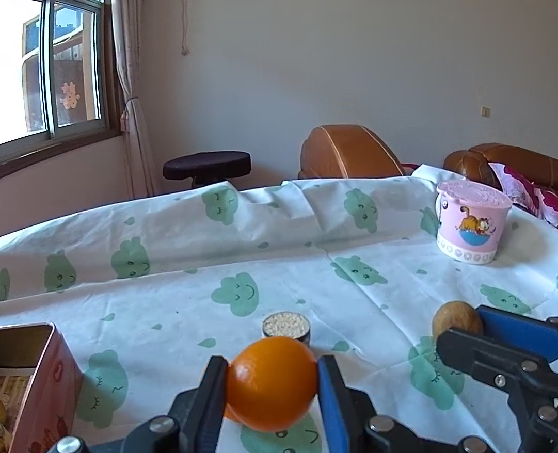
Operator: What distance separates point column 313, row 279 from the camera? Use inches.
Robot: around 12.0 in
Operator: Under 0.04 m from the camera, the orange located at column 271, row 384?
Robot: no
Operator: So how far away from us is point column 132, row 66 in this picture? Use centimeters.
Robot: around 186.3 cm
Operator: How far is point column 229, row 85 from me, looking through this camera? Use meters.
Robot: around 2.248 m
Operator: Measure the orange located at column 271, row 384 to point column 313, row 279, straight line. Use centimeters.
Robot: around 20.8 cm
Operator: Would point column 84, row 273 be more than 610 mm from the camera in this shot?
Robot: no
